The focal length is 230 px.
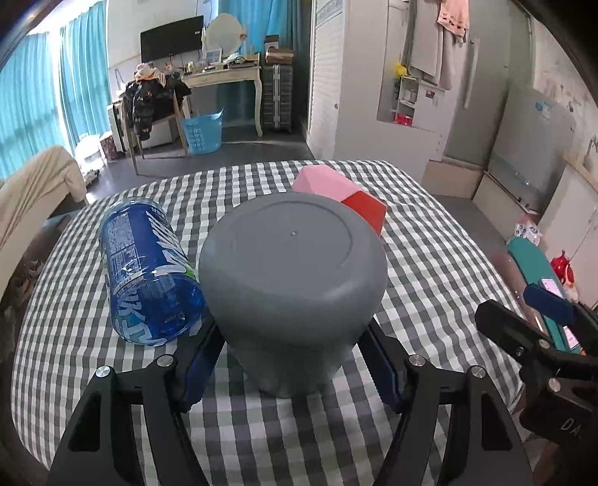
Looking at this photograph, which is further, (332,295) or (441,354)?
(441,354)

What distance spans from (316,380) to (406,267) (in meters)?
0.15

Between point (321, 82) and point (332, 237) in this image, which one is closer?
point (332, 237)

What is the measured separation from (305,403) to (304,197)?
12.0cm

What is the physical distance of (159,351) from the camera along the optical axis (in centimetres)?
14.1

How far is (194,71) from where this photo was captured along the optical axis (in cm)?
154.0

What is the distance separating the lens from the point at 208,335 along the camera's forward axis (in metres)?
0.09

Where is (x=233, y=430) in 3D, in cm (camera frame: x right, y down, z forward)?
(-3.5, 10.7, 10.8)

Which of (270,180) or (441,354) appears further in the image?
(270,180)

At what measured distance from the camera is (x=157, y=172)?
5.019 feet

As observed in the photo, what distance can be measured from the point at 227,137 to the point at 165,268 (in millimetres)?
2261

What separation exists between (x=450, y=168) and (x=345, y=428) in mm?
1650

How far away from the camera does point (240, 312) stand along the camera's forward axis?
0.06 metres

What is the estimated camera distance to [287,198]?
0.09 m

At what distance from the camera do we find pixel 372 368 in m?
0.08

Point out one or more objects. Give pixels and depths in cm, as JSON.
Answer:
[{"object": "grey cup", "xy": [292, 292], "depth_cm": 6.0}]

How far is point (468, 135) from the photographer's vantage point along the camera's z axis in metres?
1.02

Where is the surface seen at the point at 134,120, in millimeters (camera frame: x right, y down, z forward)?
(-1071, -934, 1104)
